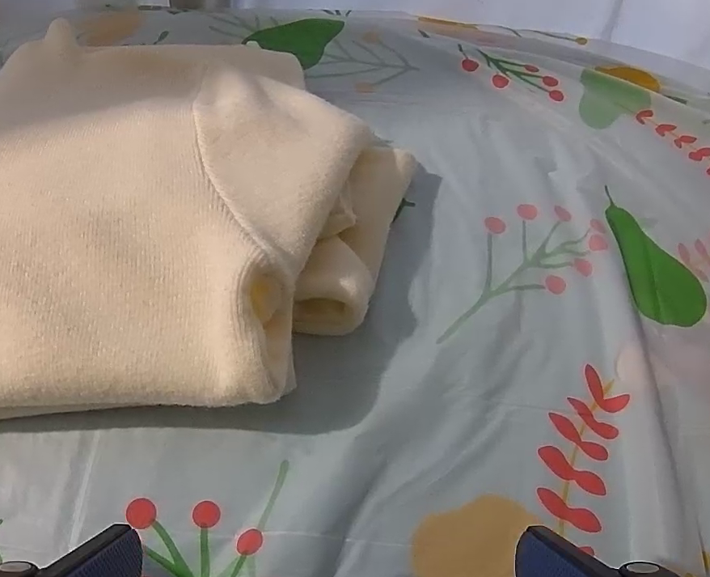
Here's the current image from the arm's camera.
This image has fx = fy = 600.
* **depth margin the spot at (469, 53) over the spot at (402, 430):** 18.8cm.
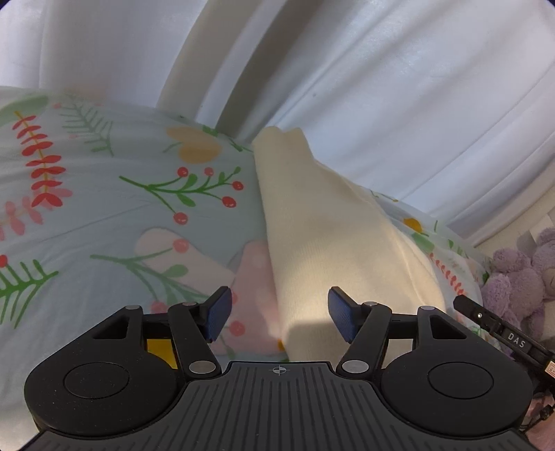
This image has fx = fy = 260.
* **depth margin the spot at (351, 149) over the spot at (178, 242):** 19.9cm.
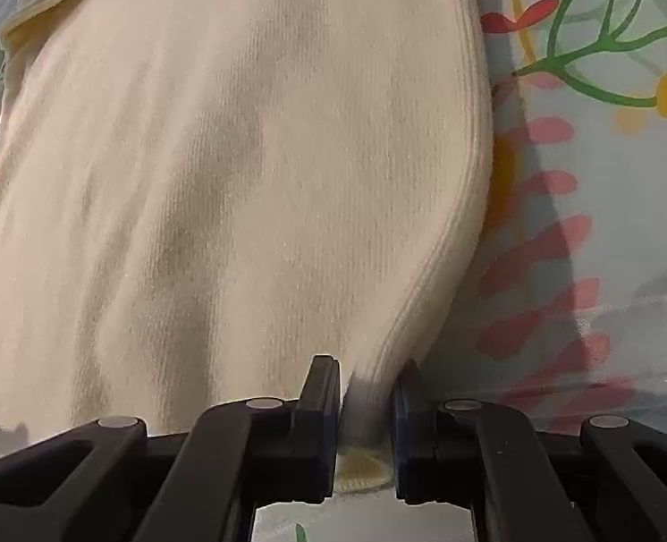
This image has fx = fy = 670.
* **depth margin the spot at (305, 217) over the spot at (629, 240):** 6.4cm.
